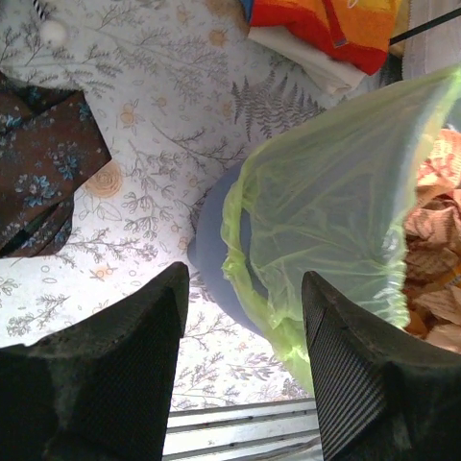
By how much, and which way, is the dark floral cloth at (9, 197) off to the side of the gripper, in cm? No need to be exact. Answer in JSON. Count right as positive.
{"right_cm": -20}
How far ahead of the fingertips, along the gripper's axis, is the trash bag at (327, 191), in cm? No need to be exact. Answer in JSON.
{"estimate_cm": 7}
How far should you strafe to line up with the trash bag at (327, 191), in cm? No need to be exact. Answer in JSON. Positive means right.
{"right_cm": 5}
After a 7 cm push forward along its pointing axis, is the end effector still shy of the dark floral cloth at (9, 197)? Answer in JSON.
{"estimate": true}
